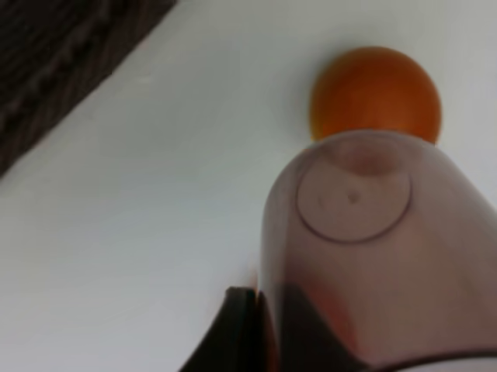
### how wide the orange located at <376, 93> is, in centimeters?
I'd put it at 6.3 centimeters.

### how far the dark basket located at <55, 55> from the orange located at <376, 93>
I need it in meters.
About 0.169 meters, straight-line.

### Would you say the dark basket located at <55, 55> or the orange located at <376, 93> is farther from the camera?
I'd go with the dark basket.

